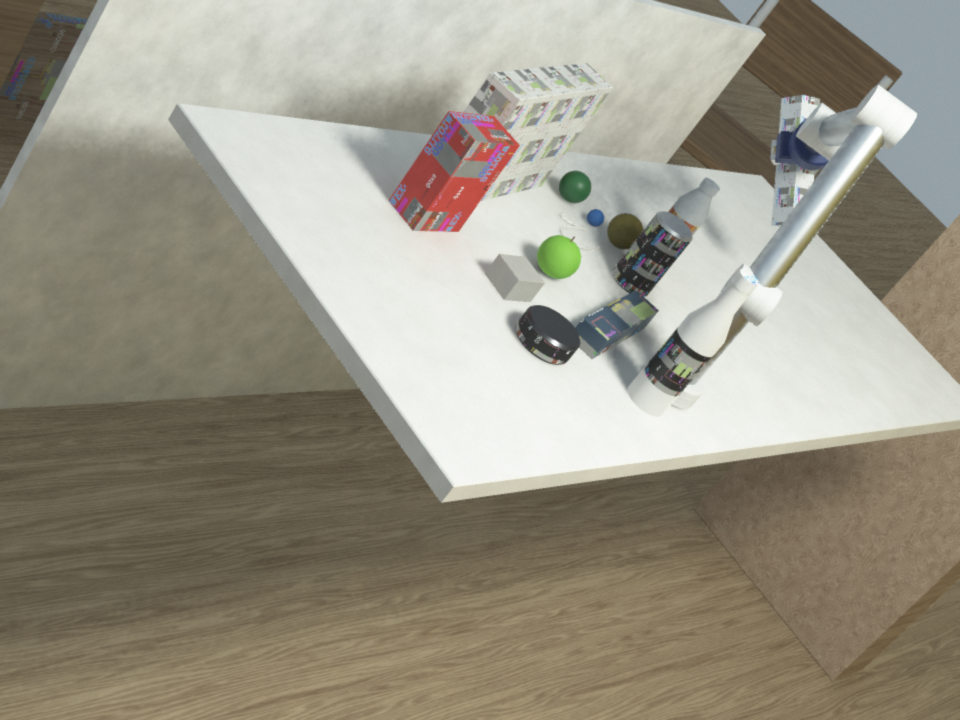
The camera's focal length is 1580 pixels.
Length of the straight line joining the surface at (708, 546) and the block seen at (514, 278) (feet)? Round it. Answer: around 5 feet
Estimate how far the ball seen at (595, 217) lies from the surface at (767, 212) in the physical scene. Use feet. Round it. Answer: around 2 feet
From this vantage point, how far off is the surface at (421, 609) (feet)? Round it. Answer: around 9 feet
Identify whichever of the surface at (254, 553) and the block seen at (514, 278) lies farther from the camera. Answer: the surface at (254, 553)
